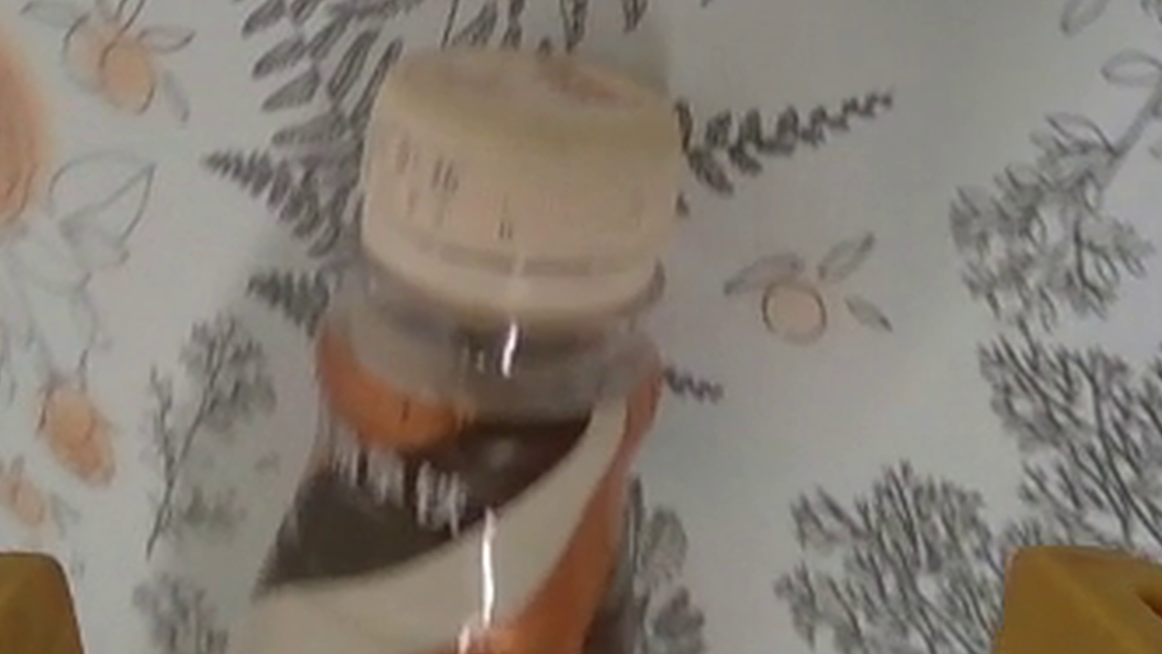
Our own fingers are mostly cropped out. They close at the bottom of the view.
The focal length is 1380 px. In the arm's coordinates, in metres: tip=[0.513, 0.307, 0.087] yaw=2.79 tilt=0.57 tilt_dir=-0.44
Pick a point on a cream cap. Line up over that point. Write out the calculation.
Cream cap: pixel (523, 180)
Where the gripper would land: (875, 232)
Error right in the picture ≈ -0.025 m
Error up in the picture ≈ 0.012 m
Picture right, in the arm's axes = (cos(yaw), sin(yaw)) = (cos(2.79), sin(2.79)) = (-0.939, 0.344)
Picture up, in the arm's axes = (-sin(yaw), cos(yaw)) = (-0.344, -0.939)
Move = error right · picture right + error up · picture up = -0.025 · (-0.939, 0.344) + 0.012 · (-0.344, -0.939) = (0.019, -0.020) m
Target = tip + move = (0.513, 0.307) + (0.019, -0.020) = (0.532, 0.287) m
Distance to move = √(0.019² + (-0.020)²) = 0.028 m
Lined up to begin with (within 0.02 m)? 0.028 ≥ 0.02, so no
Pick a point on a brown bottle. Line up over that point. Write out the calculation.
Brown bottle: pixel (460, 582)
Where the gripper would land: (875, 232)
Error right in the picture ≈ -0.026 m
Error up in the picture ≈ -0.028 m
Picture right, in the arm's axes = (cos(yaw), sin(yaw)) = (cos(2.79), sin(2.79)) = (-0.939, 0.344)
Picture up, in the arm's axes = (-sin(yaw), cos(yaw)) = (-0.344, -0.939)
Move = error right · picture right + error up · picture up = -0.026 · (-0.939, 0.344) + (-0.028) · (-0.344, -0.939) = (0.034, 0.017) m
Target = tip + move = (0.513, 0.307) + (0.034, 0.017) = (0.547, 0.324) m
Distance to move = √(0.034² + 0.017²) = 0.038 m
Lined up to begin with (within 0.02 m)? 0.038 ≥ 0.02, so no
